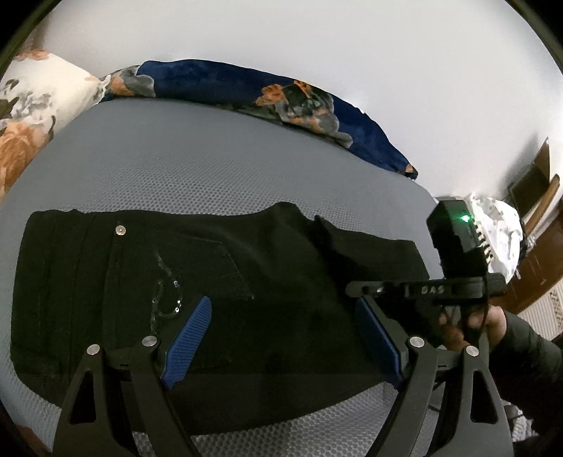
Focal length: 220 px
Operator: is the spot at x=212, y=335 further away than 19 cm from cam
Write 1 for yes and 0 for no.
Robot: 0
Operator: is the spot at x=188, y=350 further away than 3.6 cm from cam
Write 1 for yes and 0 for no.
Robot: 1
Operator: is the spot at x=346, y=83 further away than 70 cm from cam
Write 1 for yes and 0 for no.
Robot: 0
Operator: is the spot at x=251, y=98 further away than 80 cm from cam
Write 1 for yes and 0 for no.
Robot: 0
